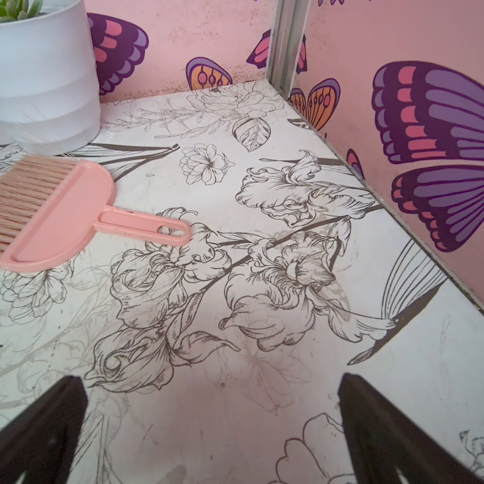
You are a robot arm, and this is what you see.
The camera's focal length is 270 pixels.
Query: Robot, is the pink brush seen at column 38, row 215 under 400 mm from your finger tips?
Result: Yes
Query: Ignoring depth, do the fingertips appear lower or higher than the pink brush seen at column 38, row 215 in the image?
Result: Lower
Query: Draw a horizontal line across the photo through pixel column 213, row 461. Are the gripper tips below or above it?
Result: Above
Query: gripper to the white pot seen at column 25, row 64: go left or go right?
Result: Left
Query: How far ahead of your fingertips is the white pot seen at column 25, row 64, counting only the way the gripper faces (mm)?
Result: Around 188 mm
